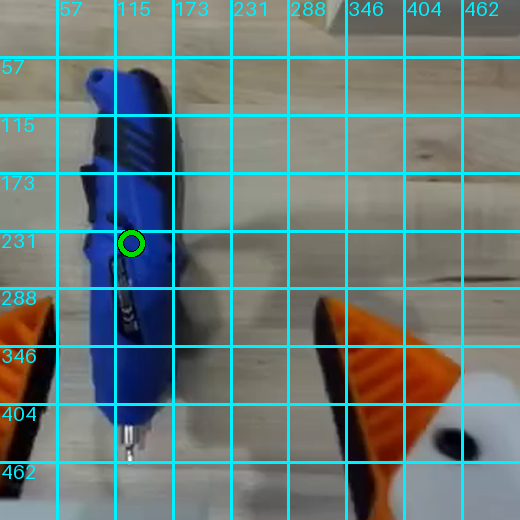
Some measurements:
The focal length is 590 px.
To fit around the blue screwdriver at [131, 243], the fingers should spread 55 mm.
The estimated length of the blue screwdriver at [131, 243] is 218 mm.
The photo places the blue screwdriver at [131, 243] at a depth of 327 mm.
